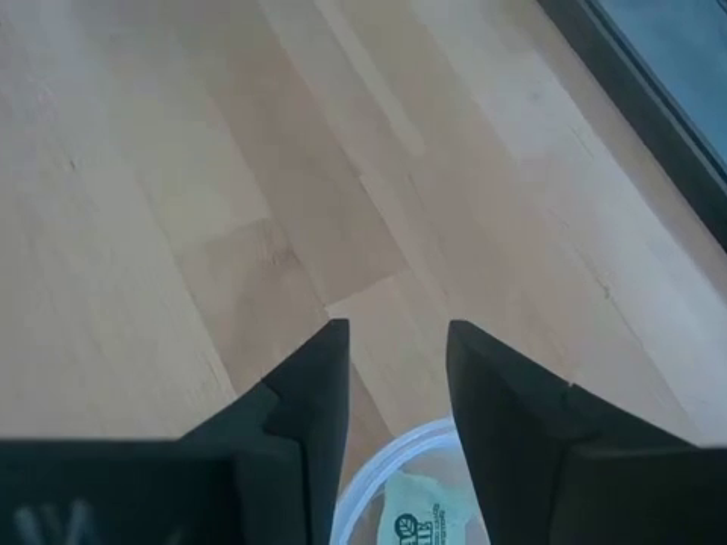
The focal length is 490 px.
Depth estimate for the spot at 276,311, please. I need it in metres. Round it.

0.20 m

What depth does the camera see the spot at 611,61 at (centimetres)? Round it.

32 cm

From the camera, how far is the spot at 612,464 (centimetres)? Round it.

5 cm

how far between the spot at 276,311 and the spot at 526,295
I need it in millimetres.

120 mm

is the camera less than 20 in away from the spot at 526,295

yes

